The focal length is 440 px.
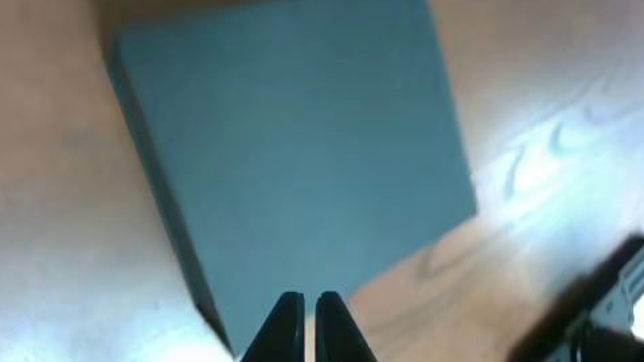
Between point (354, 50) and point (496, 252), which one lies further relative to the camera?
point (496, 252)

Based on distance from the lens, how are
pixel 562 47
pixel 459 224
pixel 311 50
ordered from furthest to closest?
pixel 562 47
pixel 459 224
pixel 311 50

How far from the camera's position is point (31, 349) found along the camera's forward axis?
26.1cm

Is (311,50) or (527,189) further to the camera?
(527,189)

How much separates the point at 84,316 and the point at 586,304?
531 millimetres

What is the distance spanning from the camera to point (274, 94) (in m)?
0.241

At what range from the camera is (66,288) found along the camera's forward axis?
0.880ft

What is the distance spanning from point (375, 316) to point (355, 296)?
0.031 m

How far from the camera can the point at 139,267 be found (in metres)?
0.290

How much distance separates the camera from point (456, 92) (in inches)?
16.81

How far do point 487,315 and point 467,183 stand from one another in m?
0.211

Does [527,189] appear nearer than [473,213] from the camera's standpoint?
No

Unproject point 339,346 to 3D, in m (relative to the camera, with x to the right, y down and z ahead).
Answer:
(0.003, 0.025, 0.069)

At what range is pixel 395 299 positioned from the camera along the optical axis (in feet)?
1.326

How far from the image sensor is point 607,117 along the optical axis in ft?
1.841

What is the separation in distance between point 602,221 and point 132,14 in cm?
58.6

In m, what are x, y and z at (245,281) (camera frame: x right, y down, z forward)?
(-0.042, 0.055, 0.241)

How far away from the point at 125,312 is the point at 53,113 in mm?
136

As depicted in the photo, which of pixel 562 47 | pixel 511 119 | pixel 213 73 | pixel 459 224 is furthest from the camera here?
pixel 562 47

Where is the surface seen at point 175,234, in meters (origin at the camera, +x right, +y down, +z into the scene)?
(-0.096, 0.035, 0.285)

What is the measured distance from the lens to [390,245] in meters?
0.290

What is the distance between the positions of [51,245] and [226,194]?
124mm

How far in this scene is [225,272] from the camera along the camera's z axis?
235 mm
